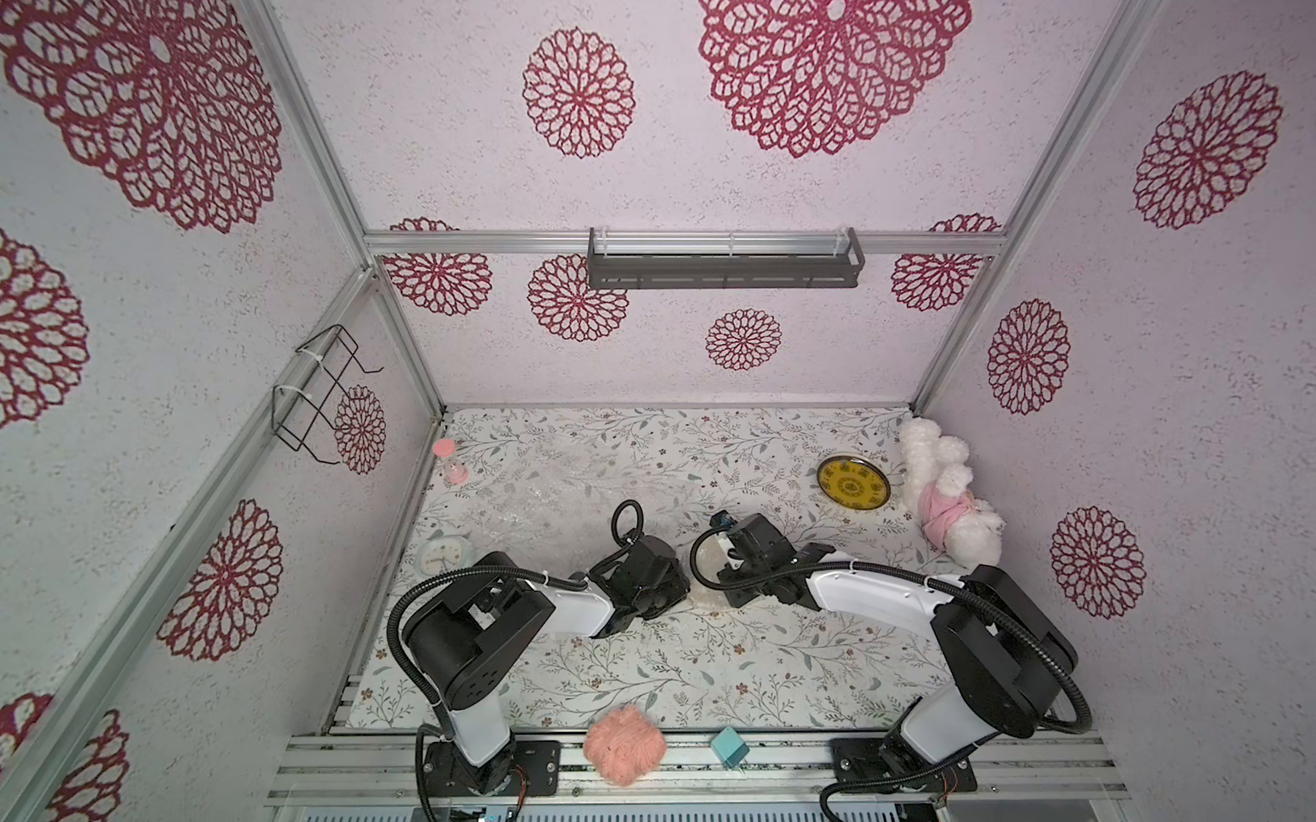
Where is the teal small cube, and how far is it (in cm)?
(729, 746), 76.0 cm
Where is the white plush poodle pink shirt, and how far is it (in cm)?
(939, 477), 93.8 cm
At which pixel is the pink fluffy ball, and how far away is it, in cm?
(625, 745), 72.3 cm
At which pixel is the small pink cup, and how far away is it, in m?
(456, 473), 1.083 m
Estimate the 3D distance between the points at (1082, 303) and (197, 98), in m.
1.268
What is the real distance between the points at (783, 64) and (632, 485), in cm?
76.3
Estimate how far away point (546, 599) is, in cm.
51.5
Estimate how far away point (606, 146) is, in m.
0.835
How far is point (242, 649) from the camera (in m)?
0.698
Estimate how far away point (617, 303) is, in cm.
107.1
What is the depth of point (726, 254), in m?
0.944
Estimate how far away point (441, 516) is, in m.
1.047
